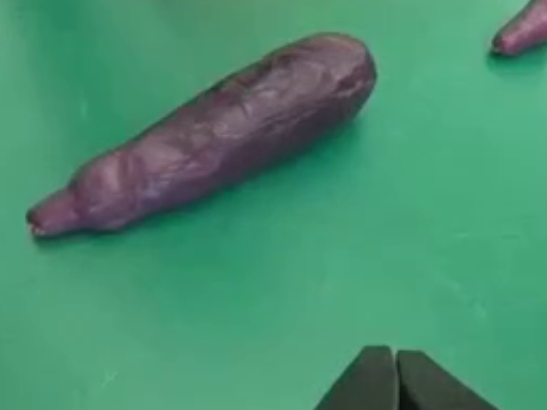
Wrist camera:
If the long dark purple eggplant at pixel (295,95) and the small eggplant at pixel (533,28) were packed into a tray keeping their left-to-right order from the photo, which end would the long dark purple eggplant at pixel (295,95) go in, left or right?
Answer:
left
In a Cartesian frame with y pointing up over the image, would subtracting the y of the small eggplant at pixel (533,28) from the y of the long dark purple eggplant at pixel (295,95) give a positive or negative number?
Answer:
negative
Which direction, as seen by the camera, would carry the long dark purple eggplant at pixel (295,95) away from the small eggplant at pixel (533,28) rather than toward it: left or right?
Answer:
left
